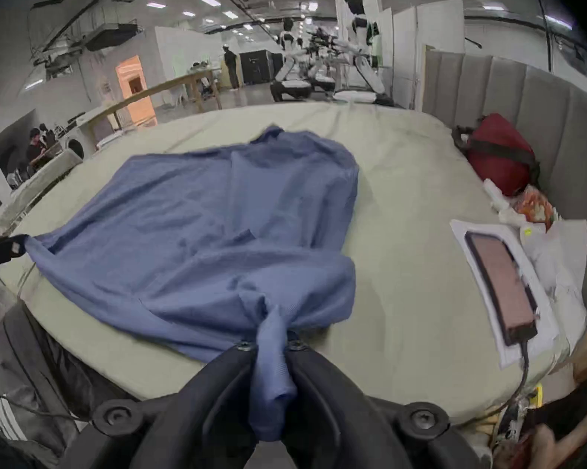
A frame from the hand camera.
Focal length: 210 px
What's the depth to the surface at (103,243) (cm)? About 25 centimetres.
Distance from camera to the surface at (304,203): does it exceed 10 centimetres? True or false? True.
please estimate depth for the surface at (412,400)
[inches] About 5 inches.
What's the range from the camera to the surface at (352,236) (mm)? About 252 millimetres.
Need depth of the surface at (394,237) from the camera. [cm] About 25 centimetres.
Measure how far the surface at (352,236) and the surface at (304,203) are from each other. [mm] About 78 millimetres.
